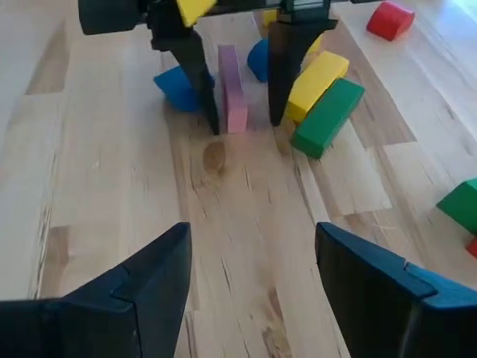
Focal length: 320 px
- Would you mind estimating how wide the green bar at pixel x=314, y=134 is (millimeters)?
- Measured across, the green bar at pixel x=314, y=134 comes to 25 mm.
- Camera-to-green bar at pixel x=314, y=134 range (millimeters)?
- As far as I can tell, the green bar at pixel x=314, y=134 is 226 mm from the camera.
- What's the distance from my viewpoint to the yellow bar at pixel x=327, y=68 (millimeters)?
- Along the camera's viewing axis, the yellow bar at pixel x=327, y=68 is 264 mm out.
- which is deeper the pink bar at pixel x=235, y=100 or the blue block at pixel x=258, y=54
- Measured from the camera, the farther of the pink bar at pixel x=235, y=100 and the blue block at pixel x=258, y=54 is the blue block.
